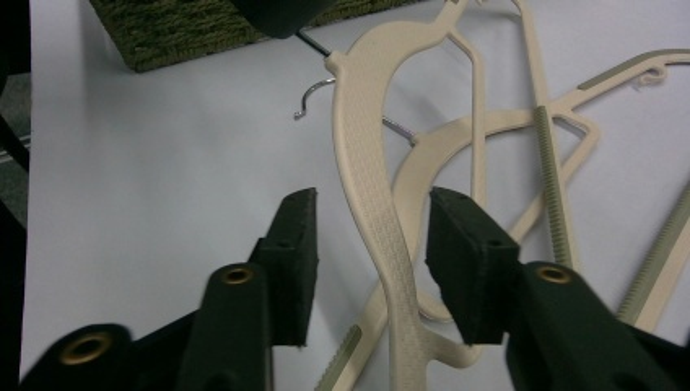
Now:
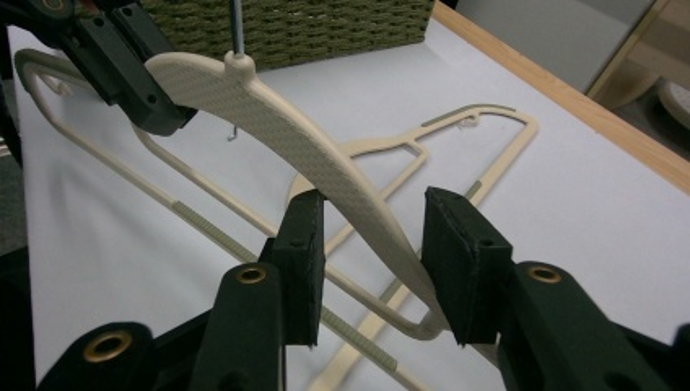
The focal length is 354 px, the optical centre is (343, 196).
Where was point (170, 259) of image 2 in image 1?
hidden
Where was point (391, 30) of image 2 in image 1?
out of view
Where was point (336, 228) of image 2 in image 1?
hidden
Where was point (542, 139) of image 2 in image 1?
out of view
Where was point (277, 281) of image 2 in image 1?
on the gripper
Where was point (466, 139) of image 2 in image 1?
[651, 105]
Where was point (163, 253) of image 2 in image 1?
hidden
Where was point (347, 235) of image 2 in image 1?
hidden
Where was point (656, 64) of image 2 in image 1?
out of view
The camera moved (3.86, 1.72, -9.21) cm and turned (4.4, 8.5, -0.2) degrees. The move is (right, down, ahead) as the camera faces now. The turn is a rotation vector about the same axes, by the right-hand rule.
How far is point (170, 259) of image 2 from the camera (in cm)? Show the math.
Match in image 1: hidden, so can't triangulate
Estimated depth ≈ 22.5 cm
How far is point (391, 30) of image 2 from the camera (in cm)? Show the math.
Match in image 1: out of view, so can't triangulate
Estimated depth ≈ 41.6 cm
